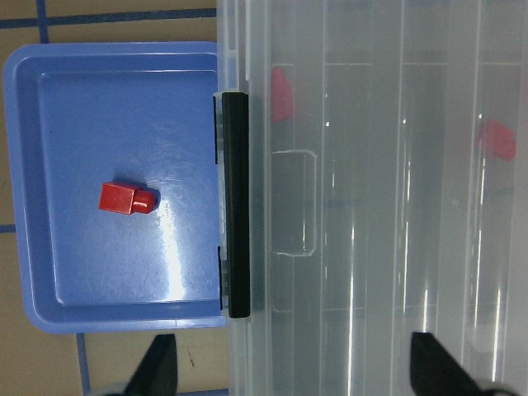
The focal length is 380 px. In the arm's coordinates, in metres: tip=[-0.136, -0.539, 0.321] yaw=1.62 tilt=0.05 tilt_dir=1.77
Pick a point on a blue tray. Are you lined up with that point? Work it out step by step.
Blue tray: at (100, 113)
Going straight down, the gripper lands at: (264, 220)
Gap right in the image ≈ -0.194 m
Gap up in the image ≈ 0.134 m
Image right, in the arm's axes = (cos(yaw), sin(yaw)) = (cos(1.62), sin(1.62)) = (-0.049, 0.999)
Image up, in the arm's axes = (-sin(yaw), cos(yaw)) = (-0.999, -0.049)
Move = gap right × image right + gap up × image up = -0.194 × (-0.049, 0.999) + 0.134 × (-0.999, -0.049) = (-0.124, -0.200) m
Goal = tip + move = (-0.136, -0.539) + (-0.124, -0.200) = (-0.260, -0.739) m
Length of the move = √((-0.124)² + (-0.200)²) = 0.235 m
Lined up (within 0.02 m)? 0.235 ≥ 0.02, so no
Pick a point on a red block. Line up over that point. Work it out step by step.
Red block: at (120, 198)
Going straight down, the gripper lands at: (264, 220)
Gap right in the image ≈ -0.167 m
Gap up in the image ≈ 0.034 m
Image right, in the arm's axes = (cos(yaw), sin(yaw)) = (cos(1.62), sin(1.62)) = (-0.049, 0.999)
Image up, in the arm's axes = (-sin(yaw), cos(yaw)) = (-0.999, -0.049)
Move = gap right × image right + gap up × image up = -0.167 × (-0.049, 0.999) + 0.034 × (-0.999, -0.049) = (-0.026, -0.168) m
Goal = tip + move = (-0.136, -0.539) + (-0.026, -0.168) = (-0.162, -0.707) m
Length of the move = √((-0.026)² + (-0.168)²) = 0.170 m
Lined up already (within 0.02 m)? 0.170 ≥ 0.02, so no
